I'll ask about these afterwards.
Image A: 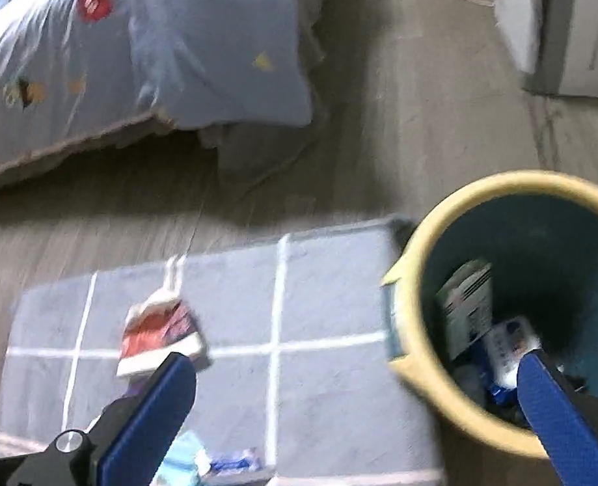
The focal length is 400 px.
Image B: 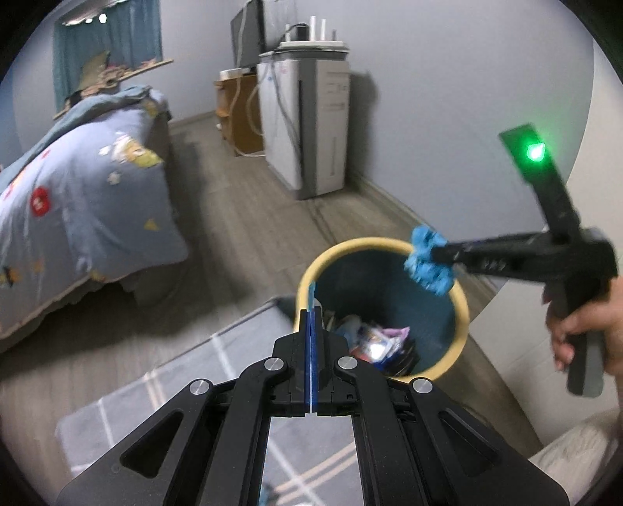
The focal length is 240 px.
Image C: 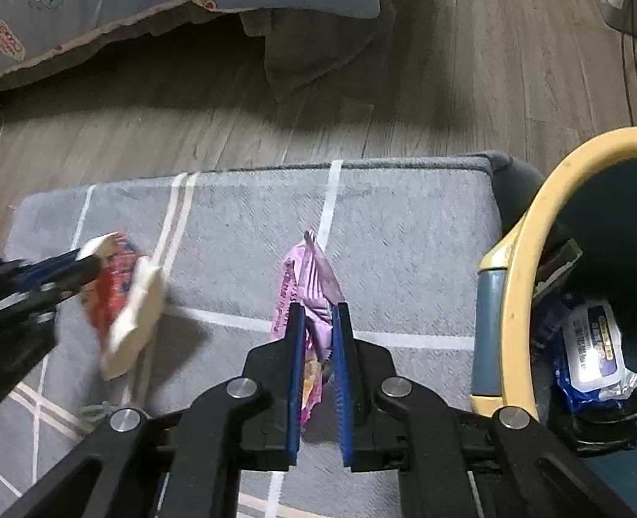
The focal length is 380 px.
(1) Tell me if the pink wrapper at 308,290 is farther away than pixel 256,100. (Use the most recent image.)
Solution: no
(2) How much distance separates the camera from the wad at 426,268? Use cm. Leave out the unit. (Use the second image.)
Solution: 22.8
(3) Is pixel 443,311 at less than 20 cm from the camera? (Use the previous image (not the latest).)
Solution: no
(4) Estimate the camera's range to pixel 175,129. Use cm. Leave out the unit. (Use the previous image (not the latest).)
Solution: 213.4
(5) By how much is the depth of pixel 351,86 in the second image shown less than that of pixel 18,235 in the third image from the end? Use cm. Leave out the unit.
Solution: 21.2
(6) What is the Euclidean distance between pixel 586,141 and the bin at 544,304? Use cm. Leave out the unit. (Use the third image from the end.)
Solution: 46.5
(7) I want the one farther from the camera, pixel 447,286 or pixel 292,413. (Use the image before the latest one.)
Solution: pixel 447,286
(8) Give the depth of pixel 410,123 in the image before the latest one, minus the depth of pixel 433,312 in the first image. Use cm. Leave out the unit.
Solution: 21.8
